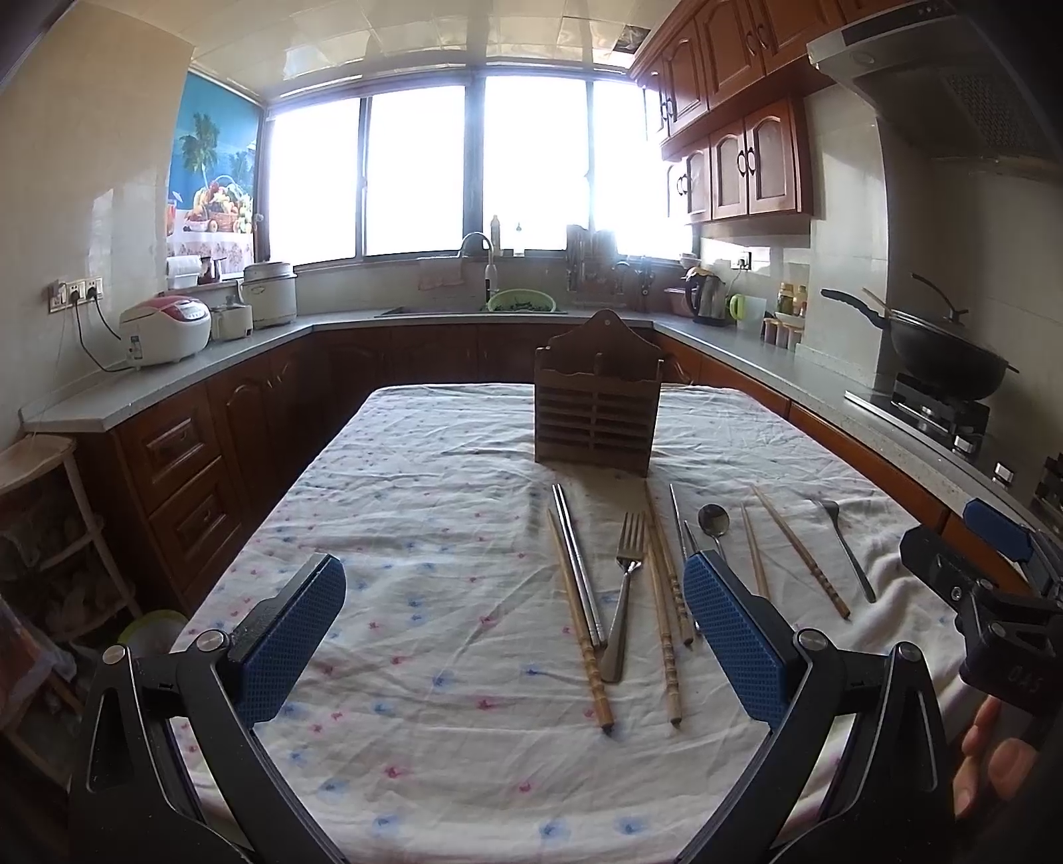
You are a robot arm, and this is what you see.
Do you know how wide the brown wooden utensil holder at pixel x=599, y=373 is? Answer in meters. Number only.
0.145
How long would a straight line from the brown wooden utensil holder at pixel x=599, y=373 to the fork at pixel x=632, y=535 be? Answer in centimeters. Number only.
18.4
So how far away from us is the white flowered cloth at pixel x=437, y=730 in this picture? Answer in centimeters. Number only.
18.7
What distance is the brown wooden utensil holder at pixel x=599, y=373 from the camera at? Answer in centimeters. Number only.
45.0
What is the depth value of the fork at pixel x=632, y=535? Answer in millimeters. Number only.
366
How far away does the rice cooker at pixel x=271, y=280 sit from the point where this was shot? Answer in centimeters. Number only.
150.5
